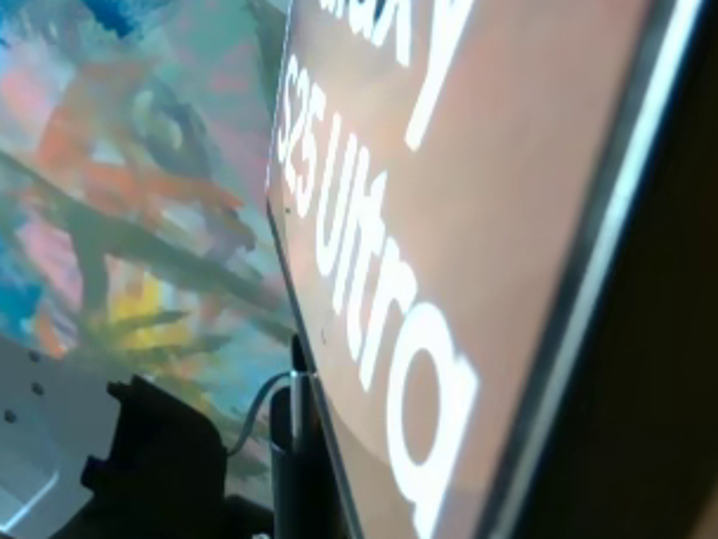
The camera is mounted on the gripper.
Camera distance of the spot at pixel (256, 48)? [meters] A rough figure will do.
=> 0.84 meters.
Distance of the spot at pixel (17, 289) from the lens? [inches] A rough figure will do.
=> It's 48 inches away.
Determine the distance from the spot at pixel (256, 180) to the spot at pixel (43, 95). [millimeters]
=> Somewhere around 282 millimeters.
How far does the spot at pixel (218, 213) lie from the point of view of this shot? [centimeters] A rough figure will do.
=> 103 centimeters from the camera.
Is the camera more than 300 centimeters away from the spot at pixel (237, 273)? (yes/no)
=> no
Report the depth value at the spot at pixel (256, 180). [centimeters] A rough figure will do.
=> About 98 centimeters.
